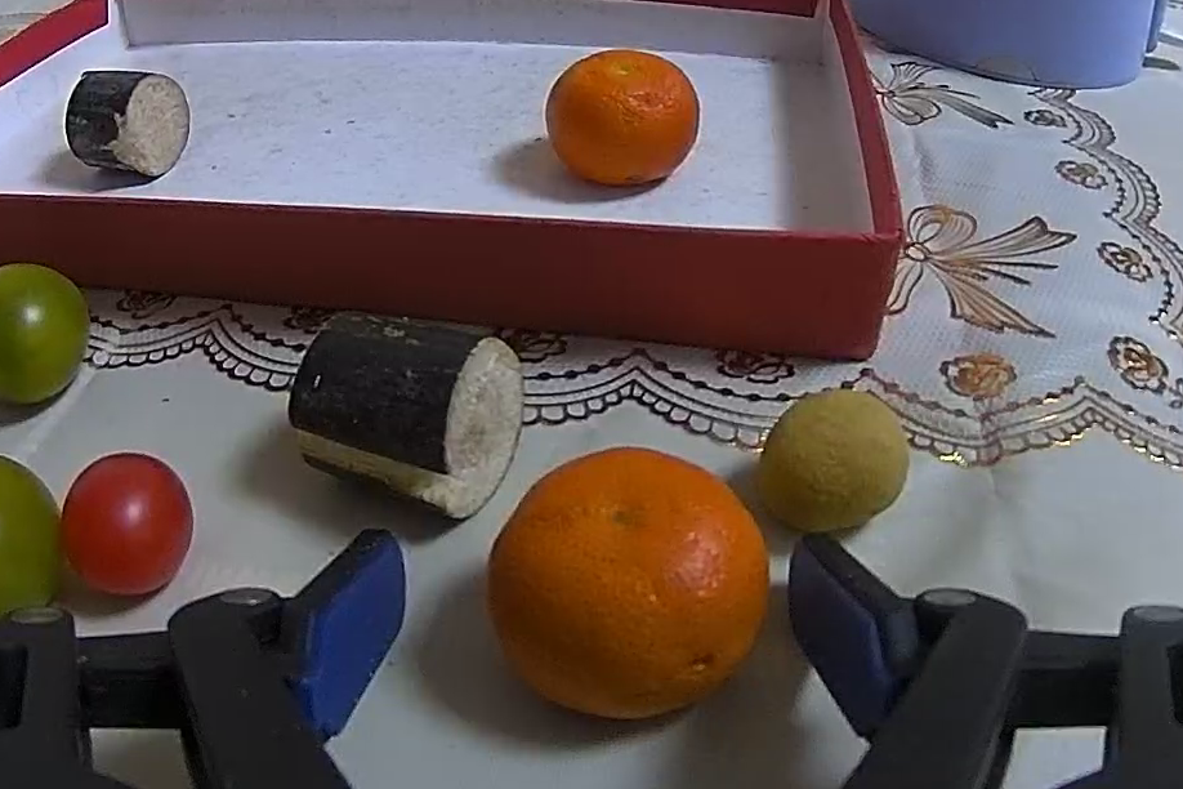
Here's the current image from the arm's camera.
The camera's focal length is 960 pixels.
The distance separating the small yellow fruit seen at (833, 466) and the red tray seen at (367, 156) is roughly 19 cm.
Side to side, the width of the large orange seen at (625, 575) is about 4 cm.
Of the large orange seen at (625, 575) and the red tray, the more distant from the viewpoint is the red tray.
